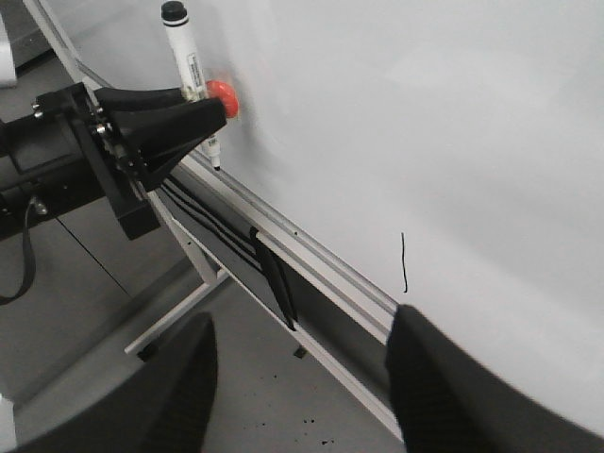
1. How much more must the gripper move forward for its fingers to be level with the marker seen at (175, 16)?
18.4 centimetres.
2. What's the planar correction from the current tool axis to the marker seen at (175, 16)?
7.1 centimetres left; 8.4 centimetres up.
